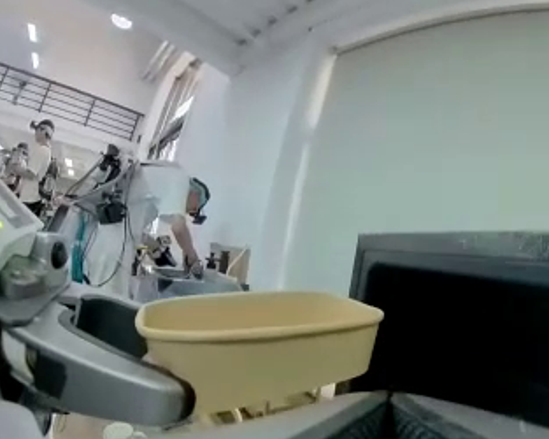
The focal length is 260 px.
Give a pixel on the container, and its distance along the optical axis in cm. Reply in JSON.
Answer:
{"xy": [260, 339], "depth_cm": 13.8}

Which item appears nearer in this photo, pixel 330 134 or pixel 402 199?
pixel 402 199

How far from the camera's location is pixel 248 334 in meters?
0.14

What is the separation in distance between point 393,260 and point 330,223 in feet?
4.29

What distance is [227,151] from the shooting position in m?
2.34

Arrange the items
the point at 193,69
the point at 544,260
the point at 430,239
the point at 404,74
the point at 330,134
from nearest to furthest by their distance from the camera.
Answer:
1. the point at 544,260
2. the point at 430,239
3. the point at 404,74
4. the point at 330,134
5. the point at 193,69

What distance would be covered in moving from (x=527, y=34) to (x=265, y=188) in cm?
171.4

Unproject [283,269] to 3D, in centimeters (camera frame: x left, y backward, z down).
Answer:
(-4.9, -176.6, 32.3)

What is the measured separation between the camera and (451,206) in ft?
3.20

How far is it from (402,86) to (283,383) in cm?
162.3

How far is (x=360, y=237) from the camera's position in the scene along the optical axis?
30.6cm

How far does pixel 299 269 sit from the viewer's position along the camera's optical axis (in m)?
1.67

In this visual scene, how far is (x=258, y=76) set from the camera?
7.529 ft

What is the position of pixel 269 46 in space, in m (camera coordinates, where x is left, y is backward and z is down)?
(0.139, -2.251, -1.477)

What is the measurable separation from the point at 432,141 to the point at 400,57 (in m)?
0.68

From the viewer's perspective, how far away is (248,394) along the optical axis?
138 mm

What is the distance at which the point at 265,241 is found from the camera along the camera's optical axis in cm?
170.5

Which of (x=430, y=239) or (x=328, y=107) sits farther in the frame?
(x=328, y=107)
